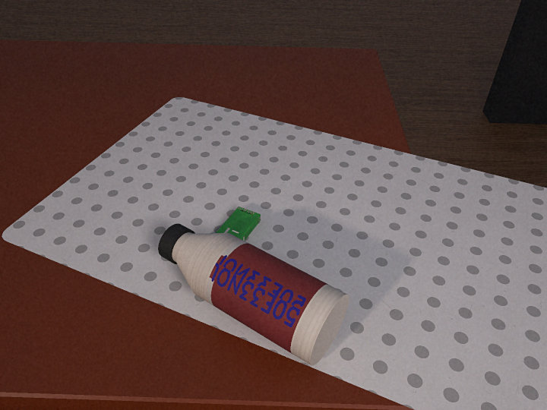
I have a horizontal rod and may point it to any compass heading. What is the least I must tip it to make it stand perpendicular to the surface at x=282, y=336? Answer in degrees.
10°.

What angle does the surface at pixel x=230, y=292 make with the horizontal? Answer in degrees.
58°.

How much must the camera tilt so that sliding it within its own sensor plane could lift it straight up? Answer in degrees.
41°.

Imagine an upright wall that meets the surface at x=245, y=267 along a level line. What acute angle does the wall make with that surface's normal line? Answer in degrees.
14°.

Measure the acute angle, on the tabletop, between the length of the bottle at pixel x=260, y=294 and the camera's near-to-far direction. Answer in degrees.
56°.

